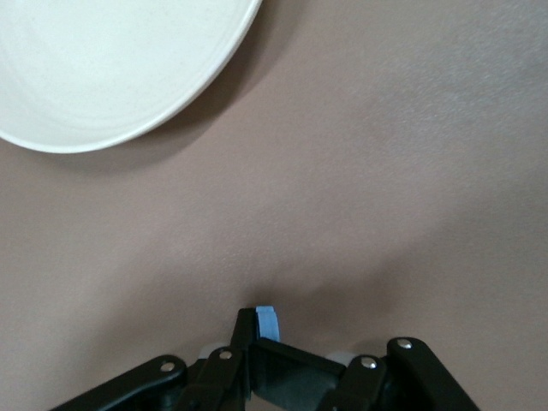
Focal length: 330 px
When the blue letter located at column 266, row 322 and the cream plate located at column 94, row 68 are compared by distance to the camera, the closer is the blue letter.
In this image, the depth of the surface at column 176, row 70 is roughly 16.0 centimetres.
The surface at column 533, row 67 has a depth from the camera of 12.7 centimetres.
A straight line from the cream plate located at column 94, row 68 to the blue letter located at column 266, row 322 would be 15.5 centimetres long.
